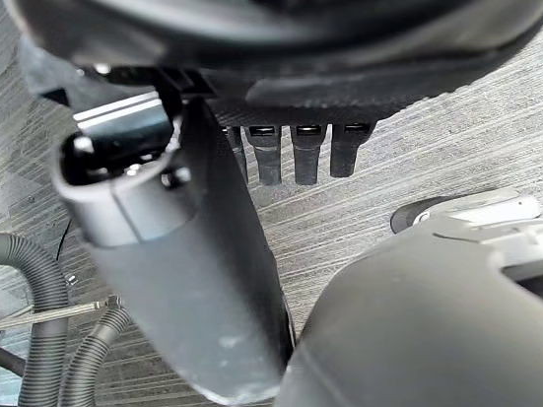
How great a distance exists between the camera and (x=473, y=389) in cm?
6.3

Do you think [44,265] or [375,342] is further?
[44,265]

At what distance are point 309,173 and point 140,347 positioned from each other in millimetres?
787

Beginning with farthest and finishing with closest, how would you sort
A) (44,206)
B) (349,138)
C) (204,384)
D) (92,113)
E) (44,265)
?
1. (44,206)
2. (44,265)
3. (349,138)
4. (204,384)
5. (92,113)

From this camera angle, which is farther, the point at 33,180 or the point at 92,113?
the point at 33,180

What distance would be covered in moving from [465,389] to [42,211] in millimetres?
1168

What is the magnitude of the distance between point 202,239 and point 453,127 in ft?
1.995

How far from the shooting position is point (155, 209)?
52 mm

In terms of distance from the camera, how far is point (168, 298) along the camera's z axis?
0.063 m

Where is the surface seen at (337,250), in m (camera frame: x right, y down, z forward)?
(0.140, 0.101, 0.623)

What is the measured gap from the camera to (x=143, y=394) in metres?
0.769

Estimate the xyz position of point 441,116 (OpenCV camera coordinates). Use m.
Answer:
(0.317, -0.161, 0.544)

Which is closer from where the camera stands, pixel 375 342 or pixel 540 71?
pixel 375 342

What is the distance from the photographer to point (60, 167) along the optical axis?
5.4 centimetres

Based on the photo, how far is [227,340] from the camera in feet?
0.240

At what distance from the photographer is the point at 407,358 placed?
77 mm

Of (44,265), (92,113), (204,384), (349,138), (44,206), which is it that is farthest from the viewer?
(44,206)

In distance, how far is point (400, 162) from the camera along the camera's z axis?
573 millimetres

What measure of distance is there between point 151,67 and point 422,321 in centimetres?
9.3

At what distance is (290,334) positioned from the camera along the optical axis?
3.84 inches

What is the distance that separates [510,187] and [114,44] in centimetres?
63.2

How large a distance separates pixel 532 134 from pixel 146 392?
1.007m

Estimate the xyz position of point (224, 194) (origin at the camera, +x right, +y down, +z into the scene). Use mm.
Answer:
(-10, -2, 64)
